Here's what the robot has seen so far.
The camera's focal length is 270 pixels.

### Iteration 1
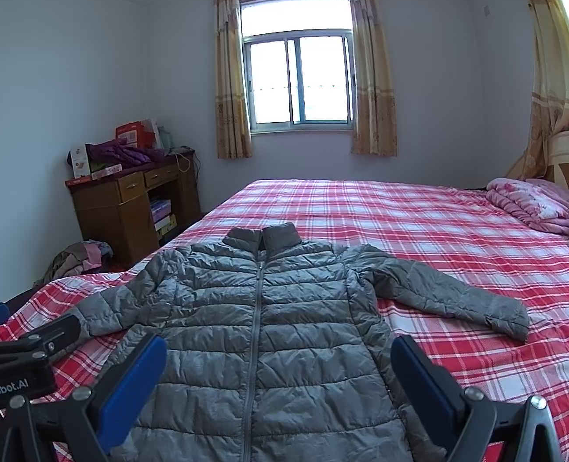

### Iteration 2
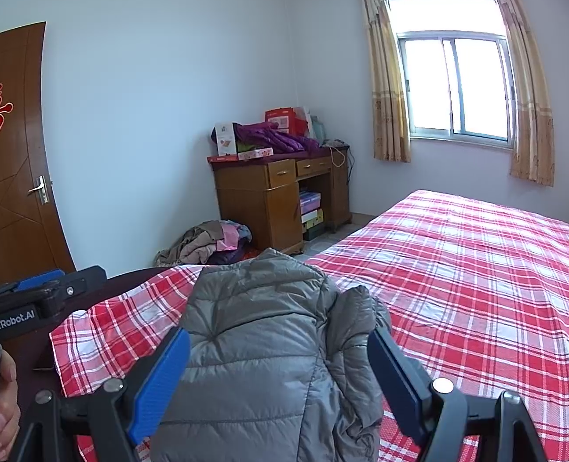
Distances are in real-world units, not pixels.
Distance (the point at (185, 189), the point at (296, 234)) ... 0.87 metres
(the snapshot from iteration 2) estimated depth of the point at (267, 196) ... 1.70 metres
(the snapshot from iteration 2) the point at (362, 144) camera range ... 2.26 metres
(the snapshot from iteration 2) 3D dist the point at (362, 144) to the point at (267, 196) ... 1.14 metres
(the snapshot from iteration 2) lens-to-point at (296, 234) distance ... 1.97 metres
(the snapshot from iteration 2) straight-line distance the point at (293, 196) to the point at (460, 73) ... 1.76 metres
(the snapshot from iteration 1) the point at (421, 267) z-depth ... 0.53 metres
